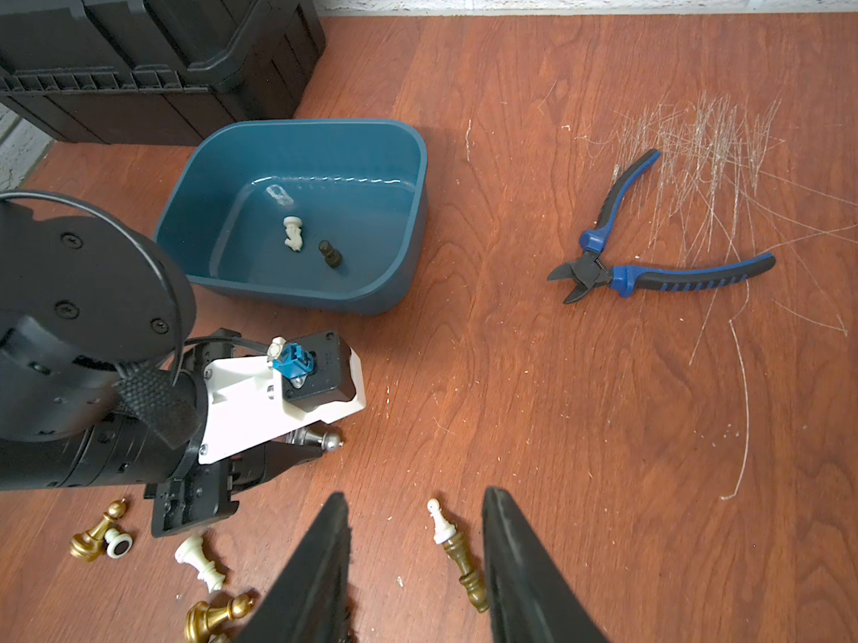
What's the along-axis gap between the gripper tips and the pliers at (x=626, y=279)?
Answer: 7.7 in.
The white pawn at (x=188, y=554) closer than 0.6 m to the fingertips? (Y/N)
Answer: Y.
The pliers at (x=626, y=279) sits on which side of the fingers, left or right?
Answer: Right.
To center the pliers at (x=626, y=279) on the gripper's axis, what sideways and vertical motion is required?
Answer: Right by 5.8 in / down by 1.0 in.
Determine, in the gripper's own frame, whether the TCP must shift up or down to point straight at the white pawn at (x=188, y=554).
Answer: Down.
